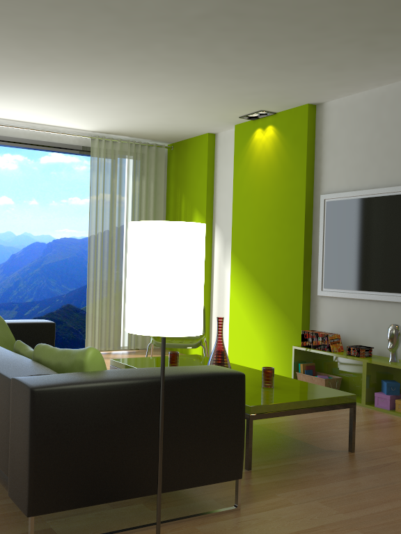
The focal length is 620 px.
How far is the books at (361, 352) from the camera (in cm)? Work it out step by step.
Opposite edges: (346, 350), (372, 352)
Physical size ≈ 21.1 cm
Size in the image = sqrt((372 - 346)^2 + (352 - 350)^2) = 26 px
Distance = focal length * physical size / size in the image = 620 * 21.1 / 26 = 503.2 cm
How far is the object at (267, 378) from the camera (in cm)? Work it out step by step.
Opposite edges: (268, 366), (268, 388)
Physical size ≈ 13.6 cm
Size in the image = 388 - 366 = 22 px
Distance = focal length * physical size / size in the image = 620 * 13.6 / 22 = 383.3 cm
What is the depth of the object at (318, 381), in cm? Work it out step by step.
Opposite edges: (295, 374), (340, 383)
Physical size ≈ 41.0 cm
Size in the image = sqrt((340 - 295)^2 + (383 - 374)^2) = 46 px
Distance = focal length * physical size / size in the image = 620 * 41.0 / 46 = 552.6 cm
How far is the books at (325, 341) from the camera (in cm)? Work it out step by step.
Opposite edges: (301, 338), (341, 344)
Physical size ≈ 36.5 cm
Size in the image = sqrt((341 - 301)^2 + (344 - 338)^2) = 40 px
Distance = focal length * physical size / size in the image = 620 * 36.5 / 40 = 565.8 cm
